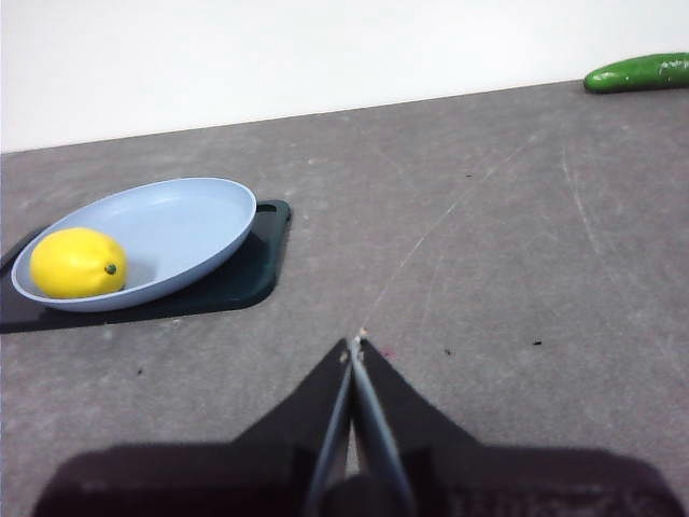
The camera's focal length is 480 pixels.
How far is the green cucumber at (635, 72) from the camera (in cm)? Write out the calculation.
Real span ≈ 4.1 cm
Edges: (634, 57), (637, 90)
Apparent span = sqrt((637 - 634)^2 + (90 - 57)^2) = 33 px
Distance = focal length * real span / apparent span = 480 * 4.1 / 33 = 59.6 cm
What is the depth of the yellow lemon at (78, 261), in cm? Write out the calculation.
Real span ≈ 5.3 cm
Edges: (78, 227), (78, 297)
Apparent span = 297 - 227 = 70 px
Distance = focal length * real span / apparent span = 480 * 5.3 / 70 = 36.3 cm
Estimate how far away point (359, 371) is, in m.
0.109
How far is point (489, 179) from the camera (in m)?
0.483
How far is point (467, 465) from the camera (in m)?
0.055
